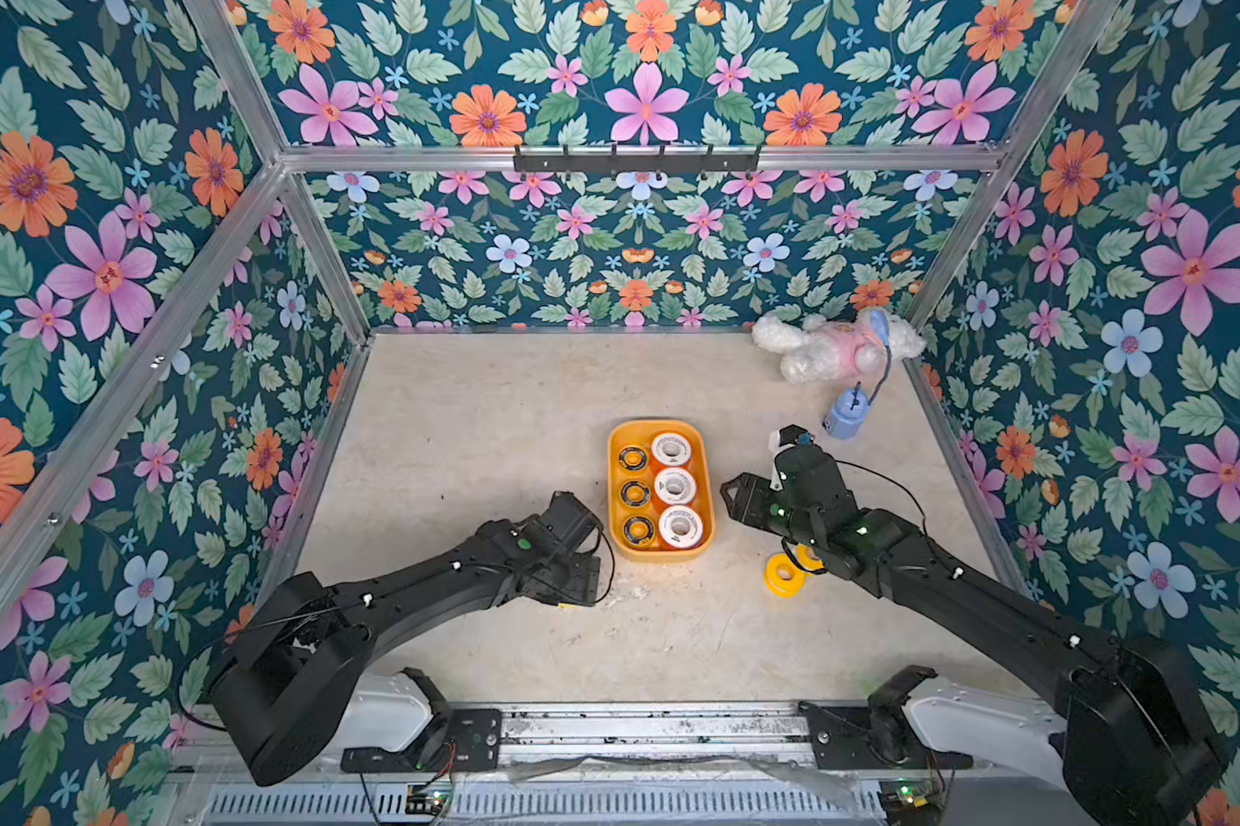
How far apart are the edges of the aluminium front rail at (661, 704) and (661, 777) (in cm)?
8.3
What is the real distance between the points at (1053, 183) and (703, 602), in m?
0.826
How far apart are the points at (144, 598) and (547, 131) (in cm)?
85.1
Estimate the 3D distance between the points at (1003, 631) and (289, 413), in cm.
106.3
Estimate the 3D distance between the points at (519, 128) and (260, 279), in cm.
48.8
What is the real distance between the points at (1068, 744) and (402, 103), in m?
1.074
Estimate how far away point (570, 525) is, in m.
0.683
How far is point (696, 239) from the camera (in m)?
1.097
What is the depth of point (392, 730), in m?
0.594
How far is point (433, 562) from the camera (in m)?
0.552
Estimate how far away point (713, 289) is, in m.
1.187
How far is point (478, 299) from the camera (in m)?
1.199
